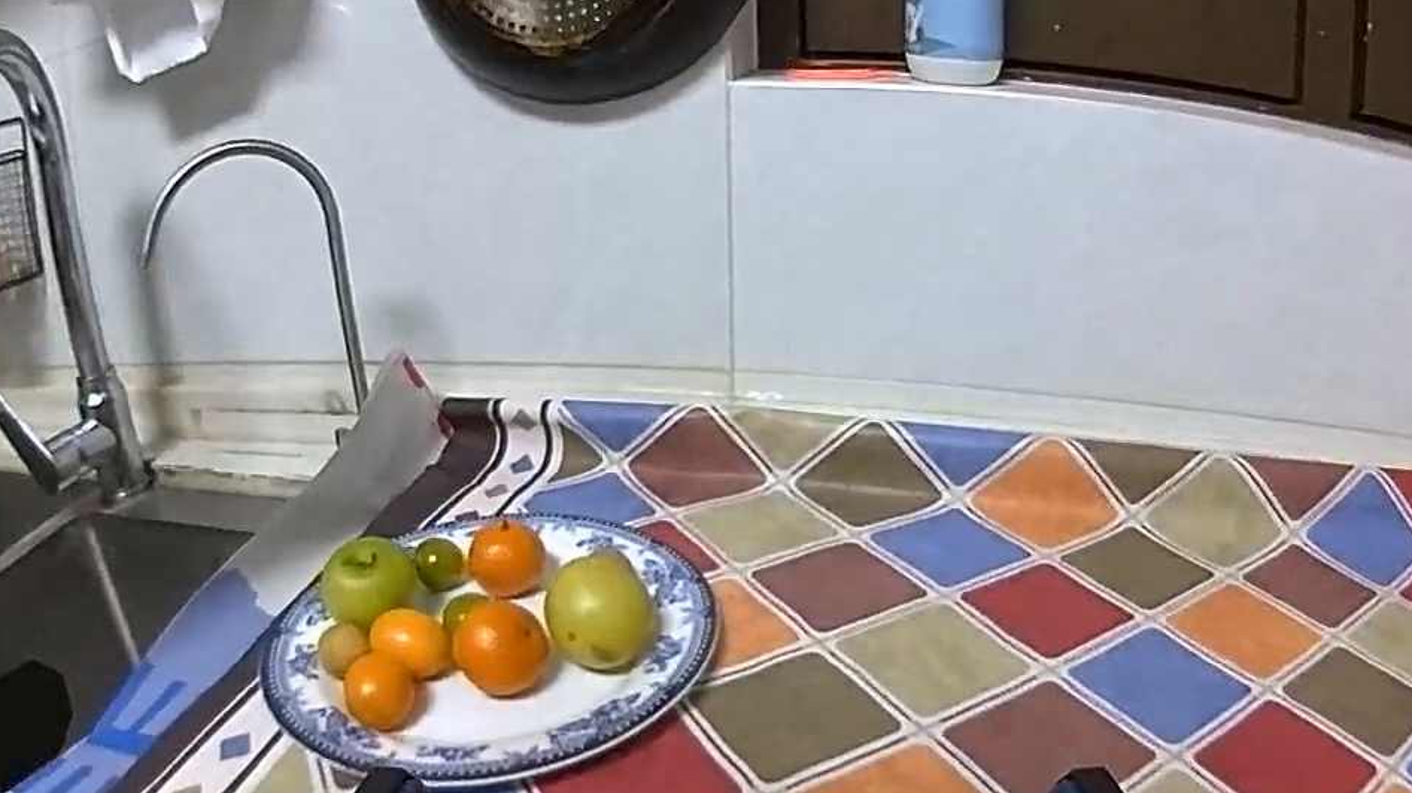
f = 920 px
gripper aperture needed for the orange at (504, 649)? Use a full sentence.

The physical width of the orange at (504, 649) comes out to 0.041 m.

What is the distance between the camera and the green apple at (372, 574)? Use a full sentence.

The green apple at (372, 574) lies at roughly 0.412 m from the camera.

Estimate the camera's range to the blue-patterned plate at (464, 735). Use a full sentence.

The z-distance from the camera to the blue-patterned plate at (464, 735) is 0.368 m.

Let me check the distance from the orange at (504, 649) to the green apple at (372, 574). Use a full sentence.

The vector from the orange at (504, 649) to the green apple at (372, 574) has a length of 0.086 m.

